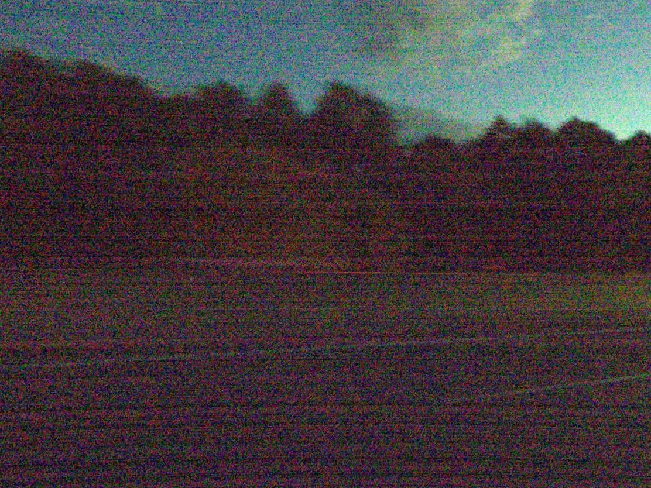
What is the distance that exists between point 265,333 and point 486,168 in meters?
69.6

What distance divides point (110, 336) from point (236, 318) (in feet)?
6.57

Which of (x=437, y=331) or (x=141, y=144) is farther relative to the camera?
(x=141, y=144)

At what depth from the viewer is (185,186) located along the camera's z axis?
34275 millimetres

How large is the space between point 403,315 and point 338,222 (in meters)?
28.5

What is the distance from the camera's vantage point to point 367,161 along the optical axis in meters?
66.7

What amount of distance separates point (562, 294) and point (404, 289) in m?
4.60

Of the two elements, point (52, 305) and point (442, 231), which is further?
point (442, 231)

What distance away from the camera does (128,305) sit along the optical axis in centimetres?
943

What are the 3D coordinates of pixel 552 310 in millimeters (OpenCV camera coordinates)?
(5499, 1542, 13446)

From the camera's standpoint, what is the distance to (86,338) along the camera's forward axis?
29.7 ft

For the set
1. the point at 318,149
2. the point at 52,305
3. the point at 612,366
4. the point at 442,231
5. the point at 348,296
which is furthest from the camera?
the point at 442,231

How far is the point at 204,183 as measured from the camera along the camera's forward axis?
3307cm

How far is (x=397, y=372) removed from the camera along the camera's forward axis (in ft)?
24.7

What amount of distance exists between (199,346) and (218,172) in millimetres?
26340

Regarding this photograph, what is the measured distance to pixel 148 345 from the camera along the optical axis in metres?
9.35

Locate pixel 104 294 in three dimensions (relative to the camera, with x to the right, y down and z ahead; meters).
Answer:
(-3.41, 0.76, 9.32)

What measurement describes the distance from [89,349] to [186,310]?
153 centimetres

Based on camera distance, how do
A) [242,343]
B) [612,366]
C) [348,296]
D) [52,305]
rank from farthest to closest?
[348,296]
[242,343]
[52,305]
[612,366]

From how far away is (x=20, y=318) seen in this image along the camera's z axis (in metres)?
8.79

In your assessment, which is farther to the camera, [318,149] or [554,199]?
[554,199]

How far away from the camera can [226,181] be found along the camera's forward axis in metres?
32.5

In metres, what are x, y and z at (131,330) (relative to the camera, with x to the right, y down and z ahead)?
(-3.03, 1.32, 9.37)
